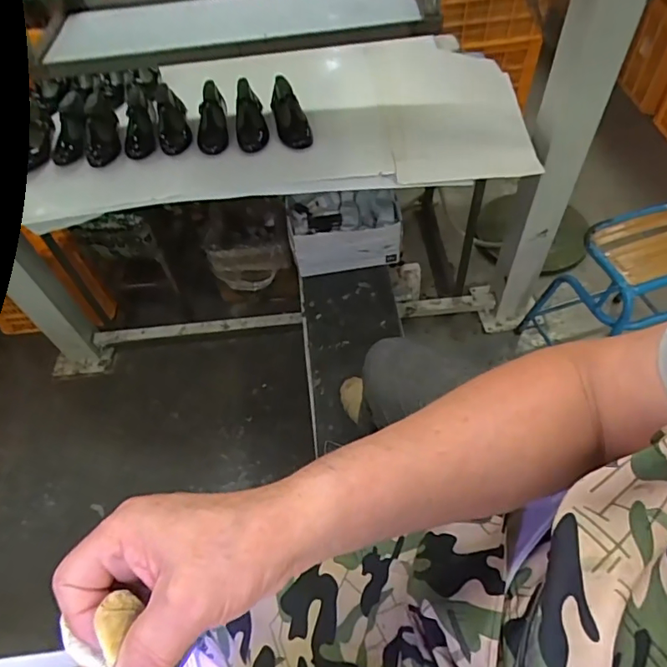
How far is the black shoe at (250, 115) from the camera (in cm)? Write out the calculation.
Edges: (241, 78), (256, 152)
Real span parallel to the image plane ~ 17.9 cm
Span in the image = sqrt((256 - 241)**2 + (152 - 78)**2) = 76 px
Focal length ~ 510 px
Depth = focal length * real span / span in the image = 510 * 17.9 / 76 = 120.1 cm
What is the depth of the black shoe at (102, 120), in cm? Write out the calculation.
Edges: (99, 82), (101, 167)
Real span parallel to the image plane ~ 21.1 cm
Span in the image = sqrt((101 - 99)**2 + (167 - 82)**2) = 85 px
Depth = focal length * real span / span in the image = 510 * 21.1 / 85 = 126.6 cm
